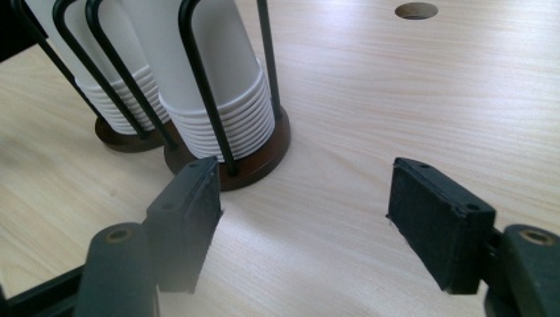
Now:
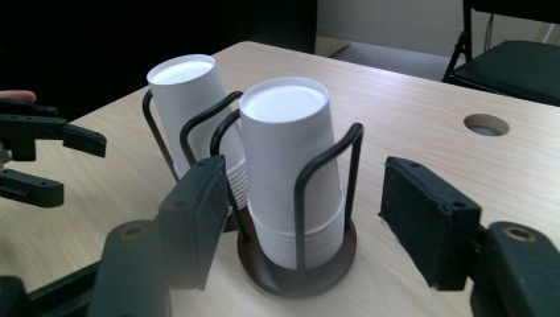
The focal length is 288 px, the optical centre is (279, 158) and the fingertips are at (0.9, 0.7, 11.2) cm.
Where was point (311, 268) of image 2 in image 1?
[240, 157]
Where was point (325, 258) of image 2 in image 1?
[255, 144]
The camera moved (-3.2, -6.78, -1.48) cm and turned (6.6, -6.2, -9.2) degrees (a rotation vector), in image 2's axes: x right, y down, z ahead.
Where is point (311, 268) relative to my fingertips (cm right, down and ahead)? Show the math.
Match in image 1: (240, 157)
Lens distortion: small
Without the rotation = (240, 157) rotated by (-6.6, 6.2, 9.2) degrees = (269, 186)
Parallax in y = 186 - 268 = -82 px
Pixels from centre = 186 - 158 = 28 px
Depth = (focal length × move down - pixels from centre × move ahead) / parallax = (288 × (-6.78) - 28 × (-1.48)) / (-82) = (-1952.64 - (-41.44)) / (-82) = -1911.2 / (-82) = 23.3 cm
Right of the camera = (x - centre x) × depth / focal length = (311 - 279) × 23.3 / 288 = 2.6 cm
Down from the camera = (y - centre y) × depth / focal length = (268 - 158) × 23.3 / 288 = 8.9 cm
From the fingertips = (right, down, depth) - fingertips = (2.6, 8.9, 23.3) - (0.9, 0.7, 11.2) = (1.7, 8.2, 12.1) cm
Between the fingers? no
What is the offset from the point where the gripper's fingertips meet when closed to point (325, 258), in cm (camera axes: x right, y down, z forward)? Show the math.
Match in image 1: (255, 144)
Lens distortion: small
Without the rotation = (255, 144) rotated by (-6.6, 6.2, 9.2) degrees = (286, 176)
Parallax in y = 176 - 258 = -82 px
Pixels from centre = 176 - 158 = 18 px
Depth = (focal length × move down - pixels from centre × move ahead) / parallax = (288 × (-6.78) - 18 × (-1.48)) / (-82) = (-1952.64 - (-26.64)) / (-82) = -1926 / (-82) = 23.5 cm
Right of the camera = (x - centre x) × depth / focal length = (325 - 279) × 23.5 / 288 = 3.8 cm
Down from the camera = (y - centre y) × depth / focal length = (258 - 158) × 23.5 / 288 = 8.2 cm
From the fingertips = (right, down, depth) - fingertips = (3.8, 8.2, 23.5) - (0.9, 0.7, 11.2) = (2.9, 7.5, 12.3) cm
Between the fingers? no
